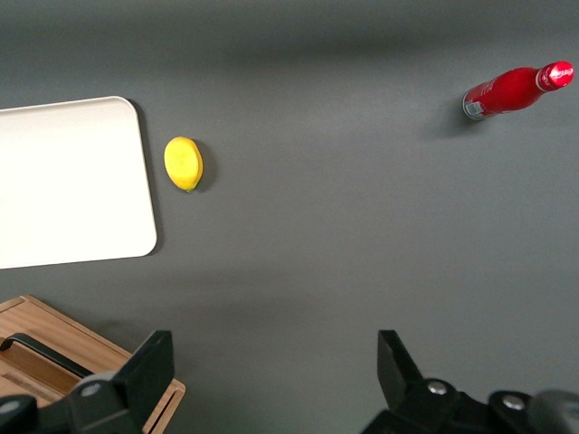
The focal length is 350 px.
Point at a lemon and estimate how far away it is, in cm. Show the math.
Position in the image: (184, 163)
Opposite edges: (183, 136), (183, 189)
Span in pixels = 189 - 136 = 53 px
Real span ~ 8.2 cm
Depth = focal length * real span / span in pixels = 350 * 8.2 / 53 = 54.2 cm
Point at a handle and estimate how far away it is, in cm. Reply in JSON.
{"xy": [21, 338], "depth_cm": 50.5}
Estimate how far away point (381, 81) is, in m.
0.550
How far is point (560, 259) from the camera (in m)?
0.583
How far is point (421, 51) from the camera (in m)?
0.541
